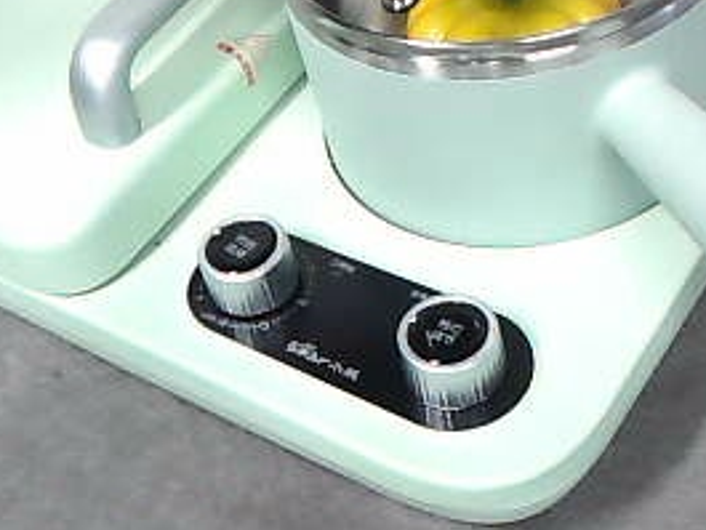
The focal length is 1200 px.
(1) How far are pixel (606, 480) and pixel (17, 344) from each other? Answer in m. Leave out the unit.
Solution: 0.256
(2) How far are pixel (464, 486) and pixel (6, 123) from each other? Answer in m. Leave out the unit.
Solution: 0.235
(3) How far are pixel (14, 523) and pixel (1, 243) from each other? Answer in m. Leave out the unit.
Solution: 0.108
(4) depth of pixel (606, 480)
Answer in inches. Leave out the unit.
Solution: 16.7
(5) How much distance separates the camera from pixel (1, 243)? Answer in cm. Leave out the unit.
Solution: 44.4
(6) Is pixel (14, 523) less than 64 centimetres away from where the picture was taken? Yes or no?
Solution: yes
